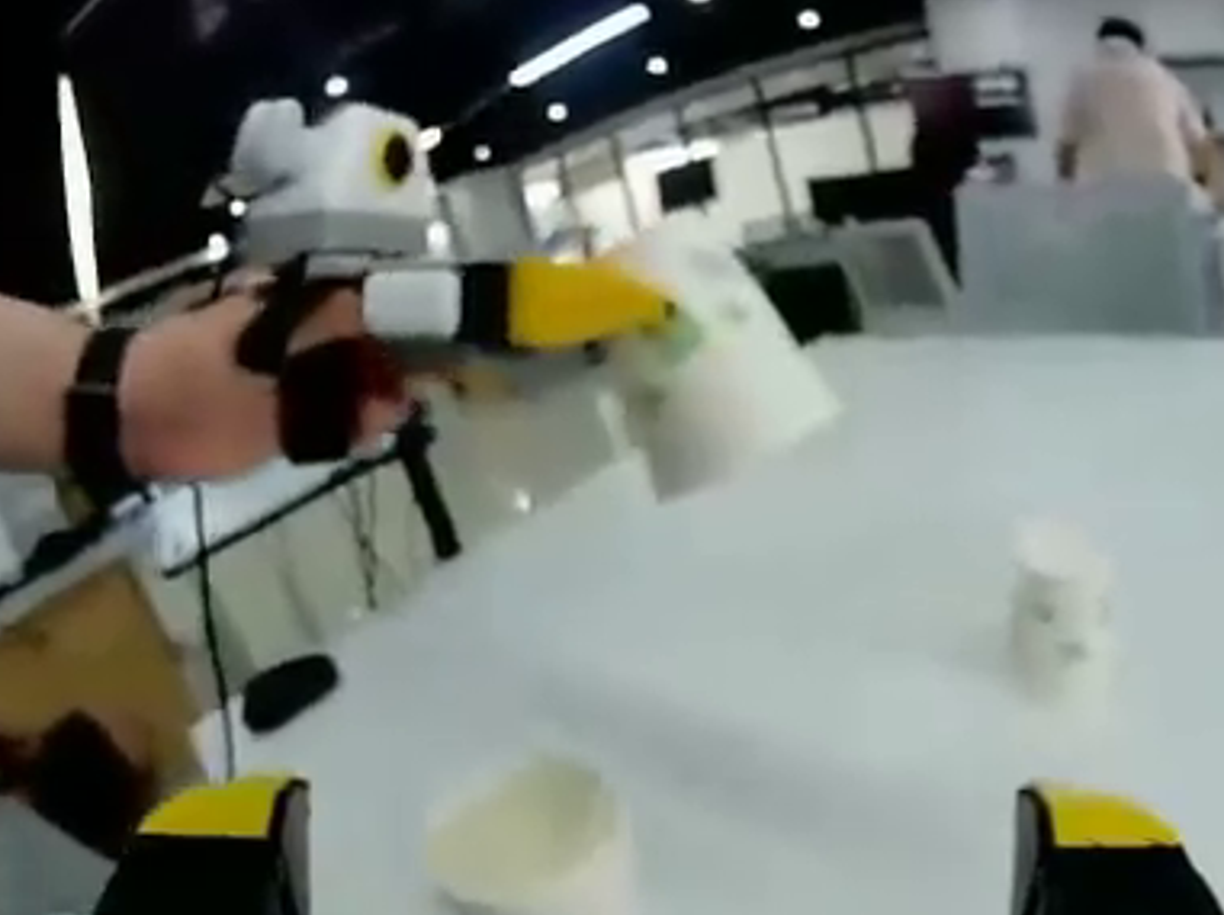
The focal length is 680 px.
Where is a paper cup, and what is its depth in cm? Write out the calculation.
Pixel: (724, 393)
Endpoints: (641, 235), (753, 459)
Size in pixels = sqrt((753 - 641)^2 + (459 - 235)^2) = 250 px
Actual size ≈ 8.1 cm
Distance from the camera = focal length * actual size / size in pixels = 680 * 8.1 / 250 = 22.0 cm
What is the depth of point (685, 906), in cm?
27.1
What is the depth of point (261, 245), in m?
0.225
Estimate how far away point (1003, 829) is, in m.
0.257
